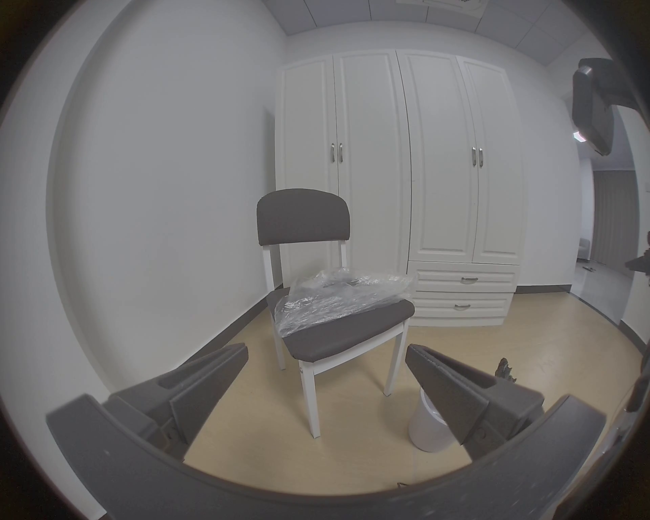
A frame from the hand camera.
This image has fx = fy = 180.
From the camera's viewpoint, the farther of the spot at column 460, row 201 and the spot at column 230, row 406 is the spot at column 460, row 201.
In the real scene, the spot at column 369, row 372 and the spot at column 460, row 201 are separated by 996 mm, point to point.
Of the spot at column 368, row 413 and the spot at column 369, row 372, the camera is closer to the spot at column 368, row 413.
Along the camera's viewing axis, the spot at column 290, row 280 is 1168 mm out.
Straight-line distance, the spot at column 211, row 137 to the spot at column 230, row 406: 1294 mm.
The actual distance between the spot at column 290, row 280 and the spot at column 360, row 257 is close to 488 mm.
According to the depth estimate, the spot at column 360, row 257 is 1010 mm from the camera.
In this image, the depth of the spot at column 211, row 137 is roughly 724 mm.
